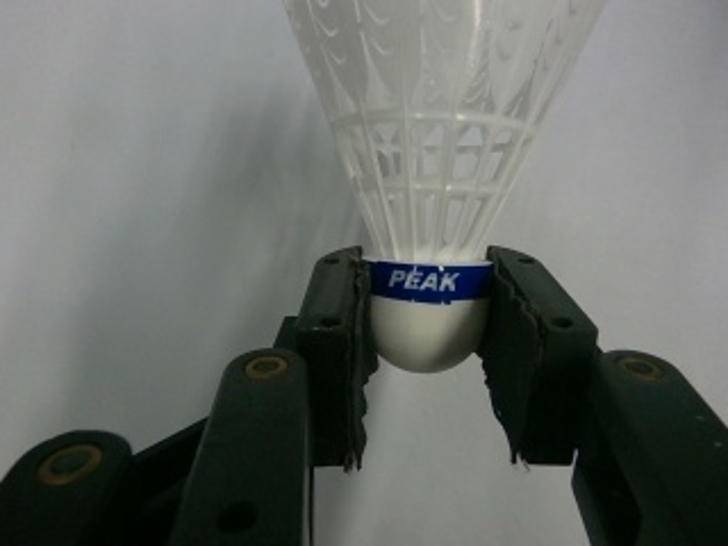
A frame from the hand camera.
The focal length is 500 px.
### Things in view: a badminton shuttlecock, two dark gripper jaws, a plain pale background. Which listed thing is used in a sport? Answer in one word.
Shuttlecock

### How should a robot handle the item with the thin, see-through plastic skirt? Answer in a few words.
Gently, without crushing the skirt

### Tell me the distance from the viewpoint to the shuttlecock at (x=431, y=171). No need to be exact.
7 cm.

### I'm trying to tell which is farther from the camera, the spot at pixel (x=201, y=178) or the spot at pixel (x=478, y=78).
The spot at pixel (x=201, y=178).

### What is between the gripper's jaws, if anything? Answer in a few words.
A shuttlecock's rounded white base

